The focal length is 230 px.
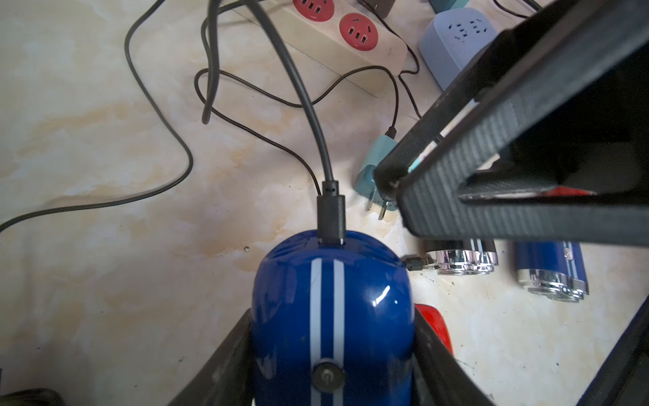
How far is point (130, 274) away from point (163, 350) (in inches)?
1.78

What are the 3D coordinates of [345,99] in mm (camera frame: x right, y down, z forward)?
(18, -85, 214)

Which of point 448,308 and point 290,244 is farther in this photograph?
point 448,308

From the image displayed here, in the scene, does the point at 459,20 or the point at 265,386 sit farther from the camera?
the point at 459,20

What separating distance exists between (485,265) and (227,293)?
18.6 centimetres

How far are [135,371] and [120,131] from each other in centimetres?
13.8

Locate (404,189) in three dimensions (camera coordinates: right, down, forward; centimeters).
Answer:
(2.2, -0.2, 6.3)

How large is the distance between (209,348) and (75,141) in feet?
0.486

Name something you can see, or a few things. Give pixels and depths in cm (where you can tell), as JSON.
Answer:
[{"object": "black cable", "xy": [309, 115]}, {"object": "blue shaver", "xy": [332, 298], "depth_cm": 6.5}]

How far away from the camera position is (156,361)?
0.127 meters

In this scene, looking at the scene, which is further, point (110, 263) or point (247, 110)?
point (247, 110)

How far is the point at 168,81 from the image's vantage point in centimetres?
17.1

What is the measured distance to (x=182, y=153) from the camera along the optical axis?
16.0 cm

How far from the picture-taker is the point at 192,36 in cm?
18.7

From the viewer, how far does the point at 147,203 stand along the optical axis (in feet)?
0.478

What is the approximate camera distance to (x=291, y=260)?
0.225 ft

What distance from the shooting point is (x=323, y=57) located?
209 mm

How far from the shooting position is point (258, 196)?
16.7 cm
